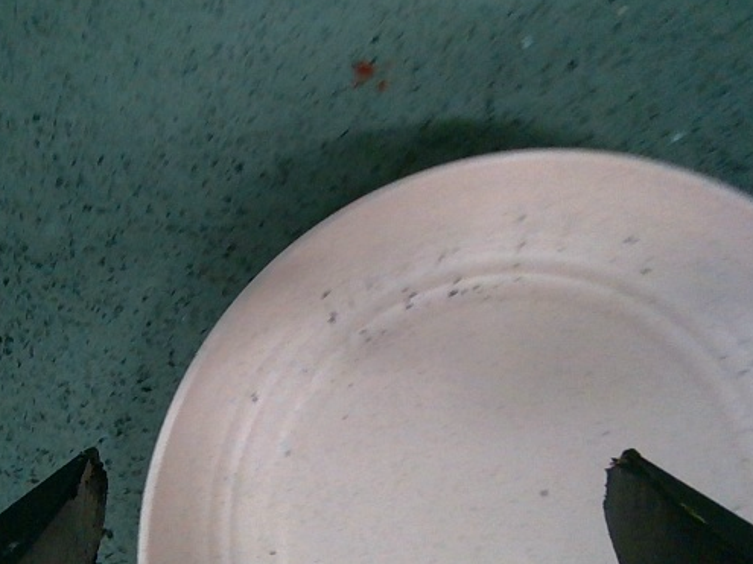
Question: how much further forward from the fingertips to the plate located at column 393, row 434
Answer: approx. 7.2 cm

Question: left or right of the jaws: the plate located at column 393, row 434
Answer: right

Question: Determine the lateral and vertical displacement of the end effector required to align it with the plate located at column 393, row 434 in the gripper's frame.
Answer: right 2.0 cm, then down 4.9 cm

